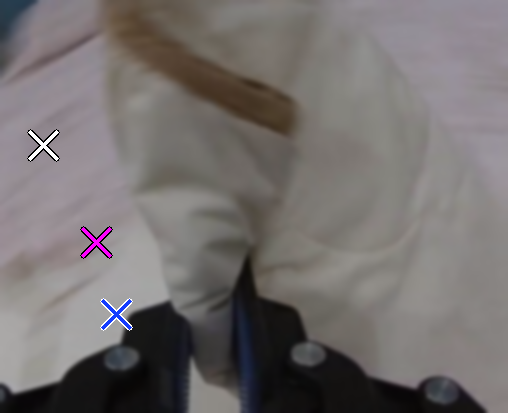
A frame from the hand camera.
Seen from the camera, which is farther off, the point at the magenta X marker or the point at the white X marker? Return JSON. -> {"estimate": "point at the white X marker"}
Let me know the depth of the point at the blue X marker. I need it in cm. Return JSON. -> {"estimate_cm": 40.3}
